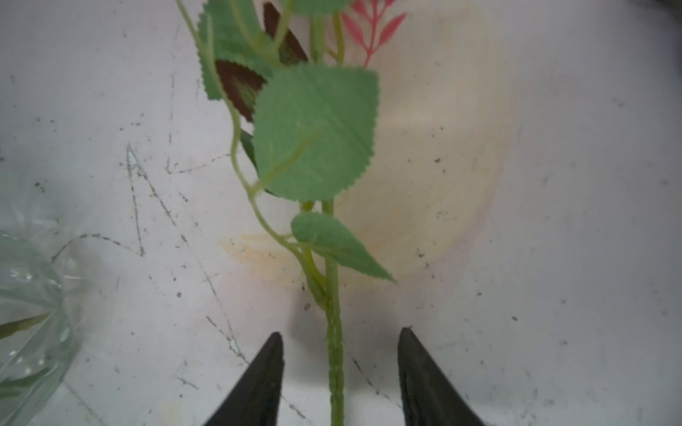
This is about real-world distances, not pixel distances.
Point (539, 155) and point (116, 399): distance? That's roughly 8.5in.
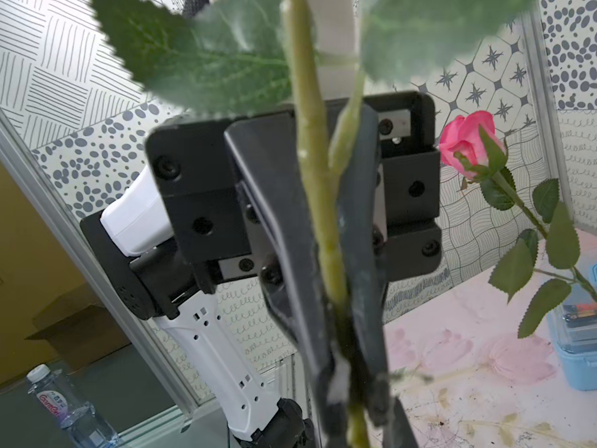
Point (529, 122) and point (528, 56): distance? That's roughly 5.4in.
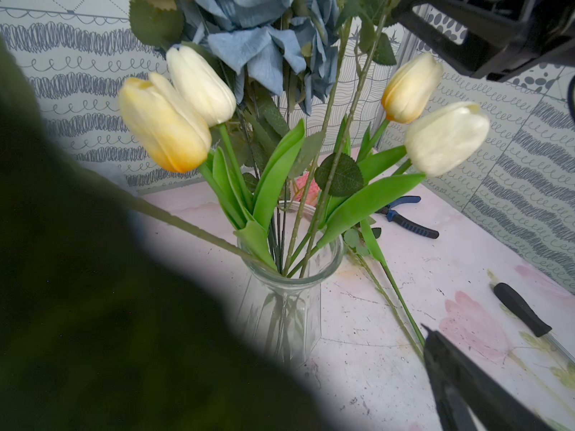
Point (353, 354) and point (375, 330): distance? That's roughly 2.0in.
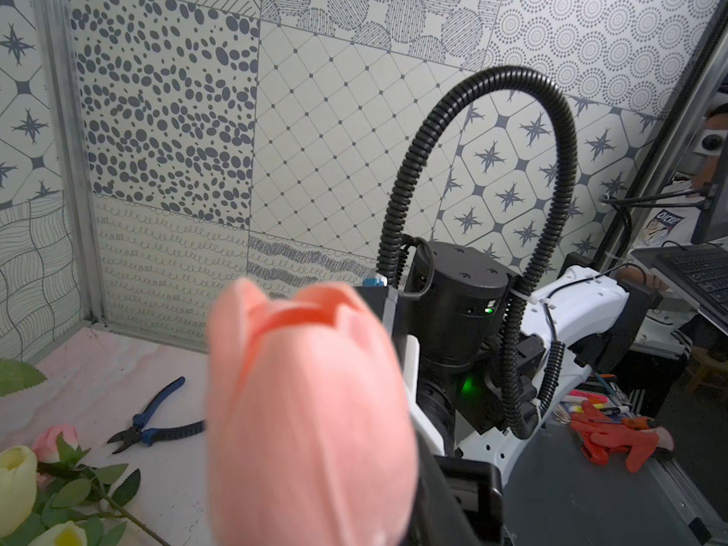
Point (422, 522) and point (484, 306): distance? That's roughly 5.5in.
